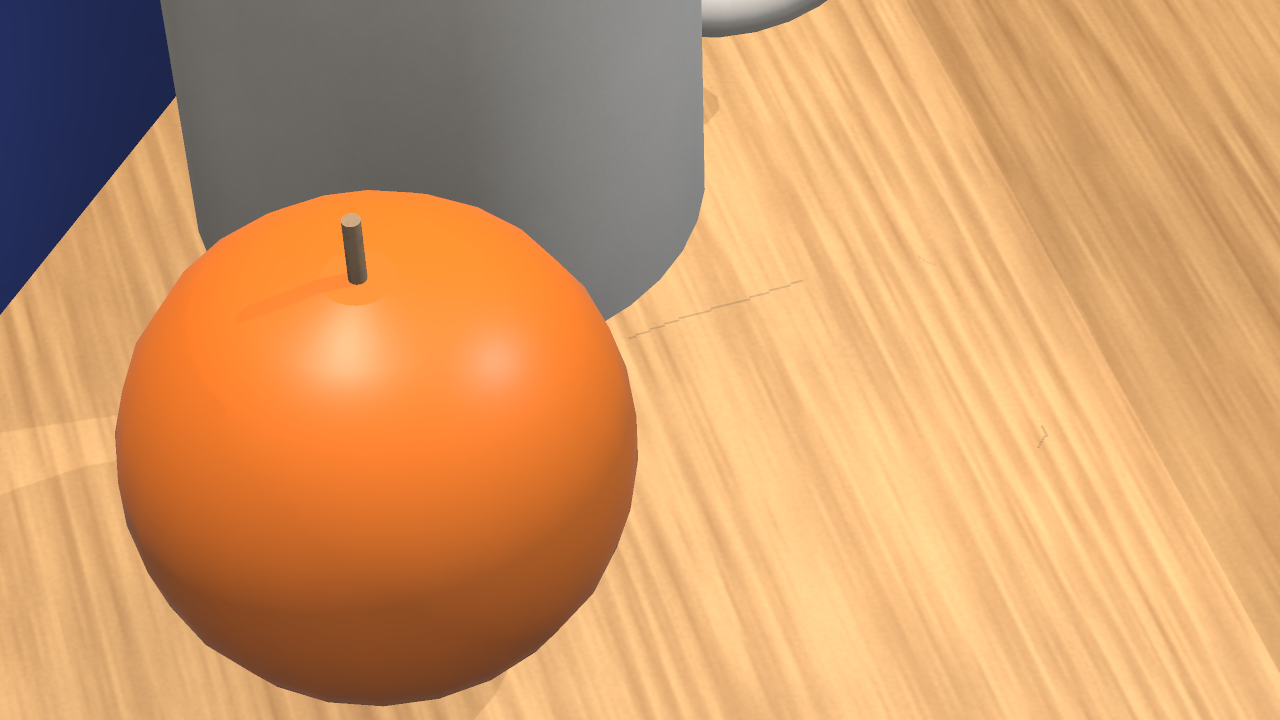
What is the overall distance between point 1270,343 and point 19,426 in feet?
0.605

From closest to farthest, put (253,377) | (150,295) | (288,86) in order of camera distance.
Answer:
(253,377), (288,86), (150,295)

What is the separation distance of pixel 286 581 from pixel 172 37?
0.337 ft

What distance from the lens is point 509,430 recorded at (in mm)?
436

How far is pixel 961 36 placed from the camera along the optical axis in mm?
565

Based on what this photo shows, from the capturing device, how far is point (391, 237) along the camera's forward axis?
44.8 cm

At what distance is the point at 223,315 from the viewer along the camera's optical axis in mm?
443

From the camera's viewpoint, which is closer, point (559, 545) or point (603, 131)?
point (559, 545)

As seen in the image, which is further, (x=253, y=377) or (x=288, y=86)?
(x=288, y=86)

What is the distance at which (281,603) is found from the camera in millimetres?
438

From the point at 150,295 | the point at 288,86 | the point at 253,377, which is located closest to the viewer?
the point at 253,377

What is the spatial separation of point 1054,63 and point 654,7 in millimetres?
95

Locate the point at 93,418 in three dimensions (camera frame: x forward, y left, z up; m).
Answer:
(0.513, 0.080, -0.009)

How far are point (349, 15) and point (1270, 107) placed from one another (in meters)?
0.161

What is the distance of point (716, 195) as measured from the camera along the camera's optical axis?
54.2cm

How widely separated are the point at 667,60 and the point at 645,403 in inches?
1.99

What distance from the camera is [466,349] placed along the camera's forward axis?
17.21 inches

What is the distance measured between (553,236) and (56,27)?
0.267 feet

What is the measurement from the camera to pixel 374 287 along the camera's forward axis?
44.0 cm

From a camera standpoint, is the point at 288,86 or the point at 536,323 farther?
the point at 288,86

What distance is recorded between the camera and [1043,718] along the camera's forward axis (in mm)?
471

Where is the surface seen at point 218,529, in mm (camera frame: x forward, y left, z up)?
(437, 53, -21)

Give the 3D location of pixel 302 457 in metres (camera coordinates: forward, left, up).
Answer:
(0.432, 0.042, -0.012)
